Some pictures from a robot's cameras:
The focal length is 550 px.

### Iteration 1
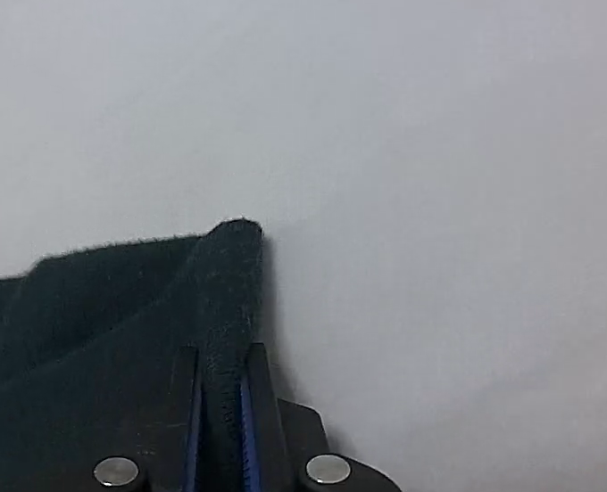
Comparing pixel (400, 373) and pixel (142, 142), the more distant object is pixel (142, 142).
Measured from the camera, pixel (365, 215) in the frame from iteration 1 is 6.5 inches away.

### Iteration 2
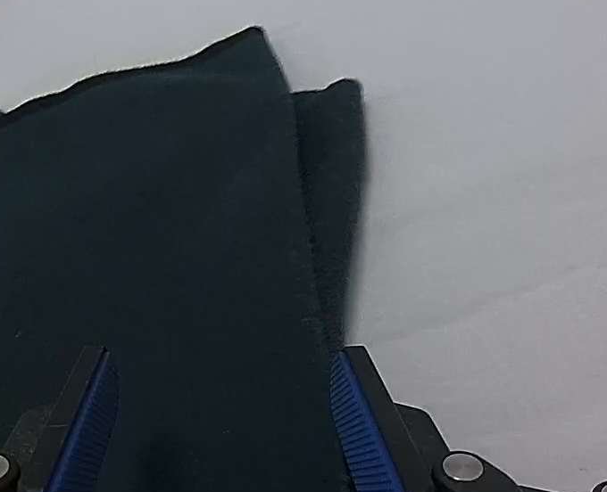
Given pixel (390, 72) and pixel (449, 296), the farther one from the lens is pixel (390, 72).
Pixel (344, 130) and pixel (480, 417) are 4.7 inches apart.
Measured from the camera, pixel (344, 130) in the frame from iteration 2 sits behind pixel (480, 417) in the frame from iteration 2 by 2.4 inches.
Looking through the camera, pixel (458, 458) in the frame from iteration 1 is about 4.9 inches away.
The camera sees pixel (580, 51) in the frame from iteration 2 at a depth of 9.4 inches.
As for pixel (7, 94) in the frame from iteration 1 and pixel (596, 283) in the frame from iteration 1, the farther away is pixel (7, 94) in the frame from iteration 1.
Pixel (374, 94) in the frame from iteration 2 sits 9.8 inches from the camera.
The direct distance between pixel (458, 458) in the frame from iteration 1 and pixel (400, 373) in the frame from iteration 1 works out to 1.1 inches.
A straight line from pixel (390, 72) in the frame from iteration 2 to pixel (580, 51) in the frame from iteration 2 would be 3.9 inches long.
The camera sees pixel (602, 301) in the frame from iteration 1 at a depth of 5.0 inches.
